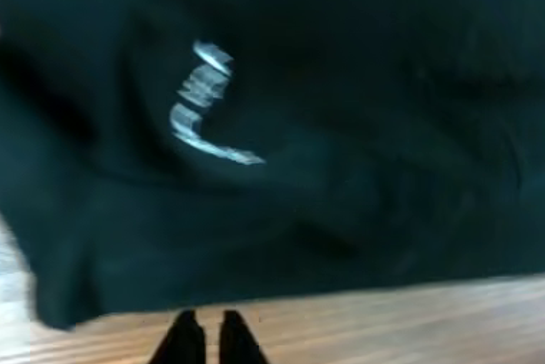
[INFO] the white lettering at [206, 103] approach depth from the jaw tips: 85 millimetres
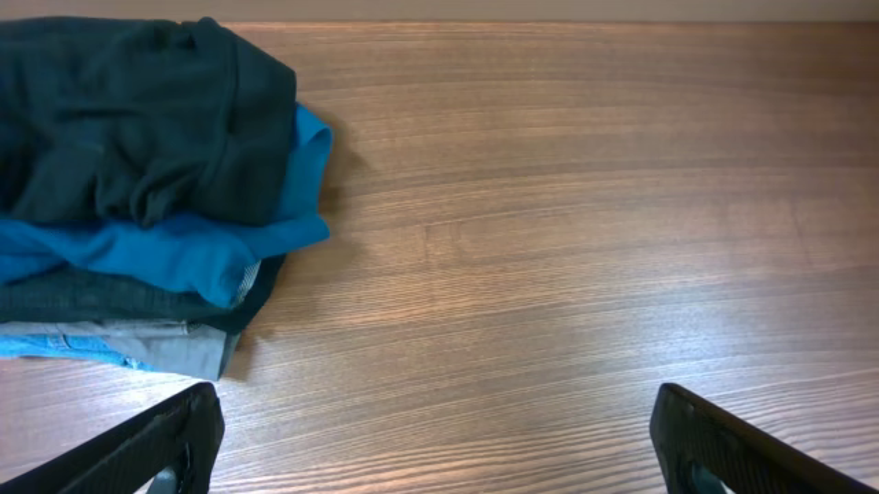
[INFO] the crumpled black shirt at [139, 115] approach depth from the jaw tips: 243 millimetres
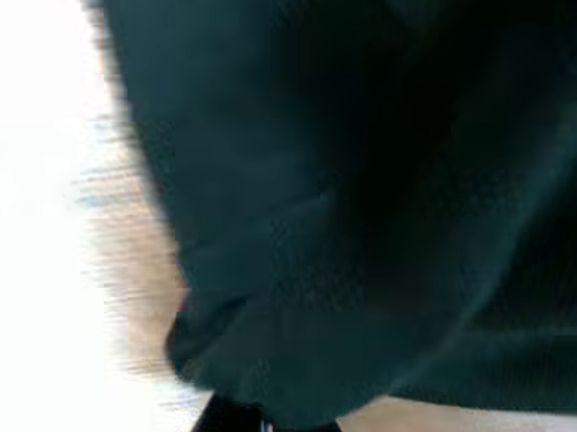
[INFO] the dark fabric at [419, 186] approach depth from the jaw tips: 7 millimetres
